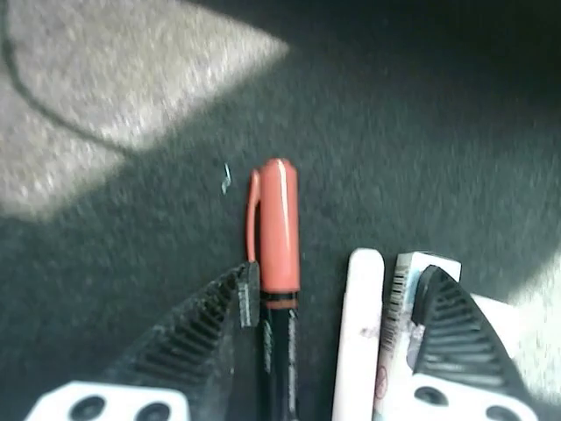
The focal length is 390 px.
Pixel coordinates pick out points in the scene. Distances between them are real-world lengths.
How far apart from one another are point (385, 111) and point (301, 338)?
8.9 cm

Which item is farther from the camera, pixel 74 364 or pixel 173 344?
pixel 74 364

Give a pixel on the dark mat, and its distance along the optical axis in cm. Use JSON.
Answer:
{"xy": [438, 131], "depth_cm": 15.1}

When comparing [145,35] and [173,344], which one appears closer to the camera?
[173,344]

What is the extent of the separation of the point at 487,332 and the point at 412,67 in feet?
0.331

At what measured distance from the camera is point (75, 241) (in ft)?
0.435

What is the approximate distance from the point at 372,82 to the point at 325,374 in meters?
0.108

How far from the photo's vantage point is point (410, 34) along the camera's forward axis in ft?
0.495

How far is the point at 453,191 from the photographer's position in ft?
0.493

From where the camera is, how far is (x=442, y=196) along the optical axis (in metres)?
0.150

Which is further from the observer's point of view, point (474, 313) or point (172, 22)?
point (172, 22)

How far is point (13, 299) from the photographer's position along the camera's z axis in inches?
5.12

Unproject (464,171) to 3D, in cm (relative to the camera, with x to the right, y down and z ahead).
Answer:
(6.6, -1.5, 15.1)

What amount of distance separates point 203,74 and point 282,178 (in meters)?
0.047

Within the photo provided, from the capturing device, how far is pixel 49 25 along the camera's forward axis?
0.438 ft

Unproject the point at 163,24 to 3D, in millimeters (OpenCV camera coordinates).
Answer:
(-44, -65, 138)

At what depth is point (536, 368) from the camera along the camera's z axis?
150 mm

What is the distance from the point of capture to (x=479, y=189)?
0.152m
